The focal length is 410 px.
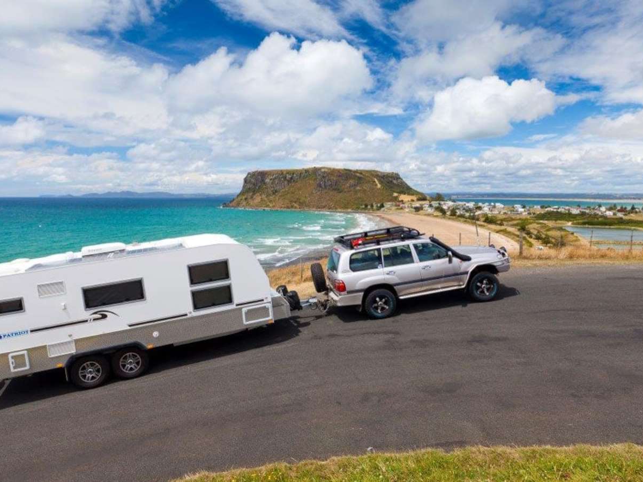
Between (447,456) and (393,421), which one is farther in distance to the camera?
(393,421)

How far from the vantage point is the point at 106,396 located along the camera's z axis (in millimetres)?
7717

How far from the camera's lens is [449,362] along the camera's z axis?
8013mm

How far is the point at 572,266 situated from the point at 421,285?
8.11 metres

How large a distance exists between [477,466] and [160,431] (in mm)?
4645

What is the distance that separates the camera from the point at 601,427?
5760 mm

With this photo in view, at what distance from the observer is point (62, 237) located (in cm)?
7294

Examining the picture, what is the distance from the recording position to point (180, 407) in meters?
7.01

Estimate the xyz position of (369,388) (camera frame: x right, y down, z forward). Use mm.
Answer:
(819, 2581, 7195)

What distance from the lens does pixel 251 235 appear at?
75436mm

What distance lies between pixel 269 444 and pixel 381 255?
20.6 ft

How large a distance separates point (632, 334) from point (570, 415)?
13.4 ft

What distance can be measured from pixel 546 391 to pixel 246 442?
4.80m

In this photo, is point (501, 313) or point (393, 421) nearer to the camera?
point (393, 421)

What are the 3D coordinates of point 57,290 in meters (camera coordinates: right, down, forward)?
(-5.41, 1.02, 7.89)

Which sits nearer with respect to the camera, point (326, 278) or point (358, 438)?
point (358, 438)

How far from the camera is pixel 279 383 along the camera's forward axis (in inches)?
300

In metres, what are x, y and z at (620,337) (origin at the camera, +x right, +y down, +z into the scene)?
(6.09, 1.98, 8.84)

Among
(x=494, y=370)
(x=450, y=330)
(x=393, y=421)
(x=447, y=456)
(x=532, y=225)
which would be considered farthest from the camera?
(x=532, y=225)

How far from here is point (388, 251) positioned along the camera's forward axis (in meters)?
11.1

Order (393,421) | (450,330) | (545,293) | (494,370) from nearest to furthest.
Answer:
1. (393,421)
2. (494,370)
3. (450,330)
4. (545,293)

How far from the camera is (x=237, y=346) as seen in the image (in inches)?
384

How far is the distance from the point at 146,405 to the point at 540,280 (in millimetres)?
12263
